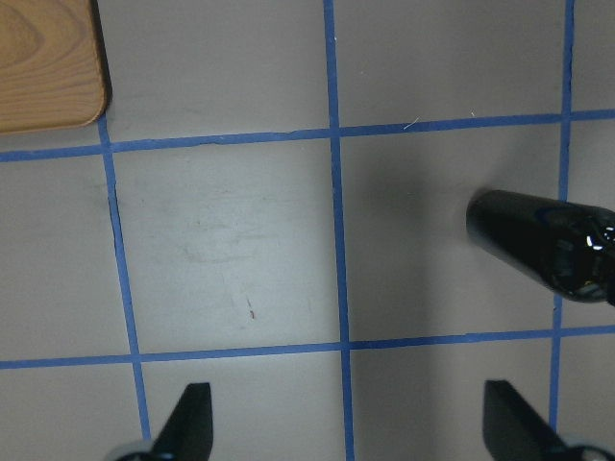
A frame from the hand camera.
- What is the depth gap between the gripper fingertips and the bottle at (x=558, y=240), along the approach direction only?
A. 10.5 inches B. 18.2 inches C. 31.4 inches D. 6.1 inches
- D.
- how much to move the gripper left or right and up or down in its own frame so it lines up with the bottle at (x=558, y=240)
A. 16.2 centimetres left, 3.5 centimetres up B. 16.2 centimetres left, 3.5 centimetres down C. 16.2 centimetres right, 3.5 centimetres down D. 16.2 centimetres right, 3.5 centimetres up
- D.
